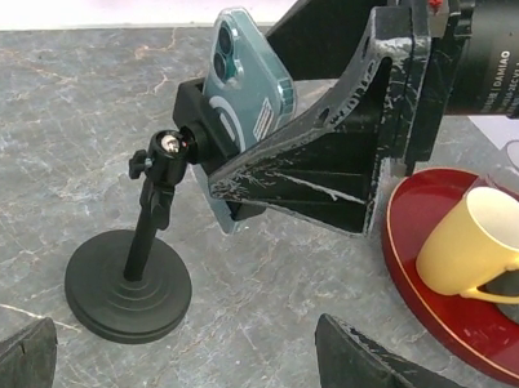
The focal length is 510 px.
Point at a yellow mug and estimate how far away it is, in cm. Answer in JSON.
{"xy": [484, 237], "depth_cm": 47.0}
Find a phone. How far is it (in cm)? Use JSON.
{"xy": [249, 85], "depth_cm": 26.5}
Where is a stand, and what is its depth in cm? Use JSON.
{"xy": [128, 289], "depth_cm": 43.1}
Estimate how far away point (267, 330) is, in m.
0.471
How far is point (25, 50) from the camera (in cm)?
60.0
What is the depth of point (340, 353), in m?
0.126
